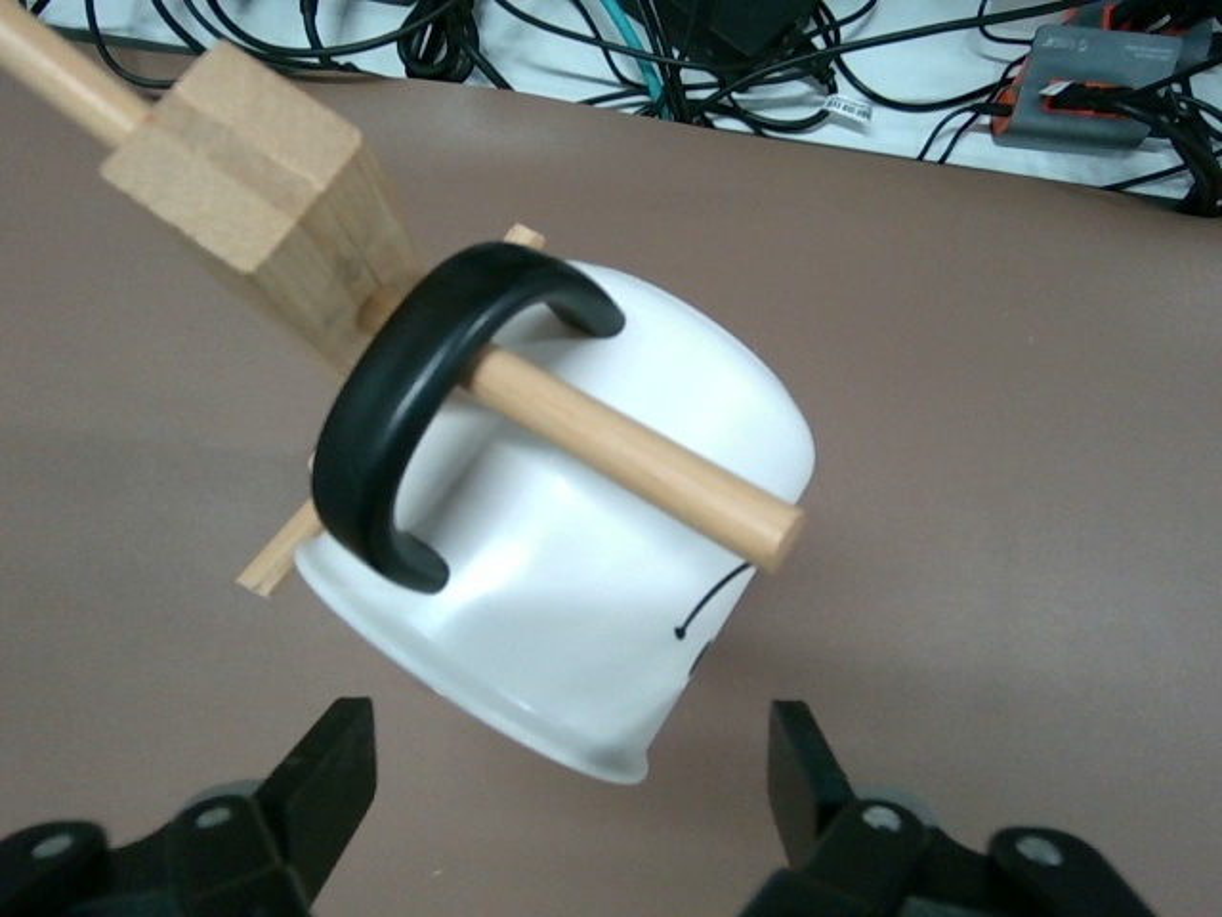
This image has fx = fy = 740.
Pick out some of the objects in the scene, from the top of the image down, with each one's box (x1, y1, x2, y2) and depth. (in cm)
- gray electronic device: [991, 25, 1184, 151], 45.9 cm
- white mug: [296, 264, 815, 783], 13.7 cm

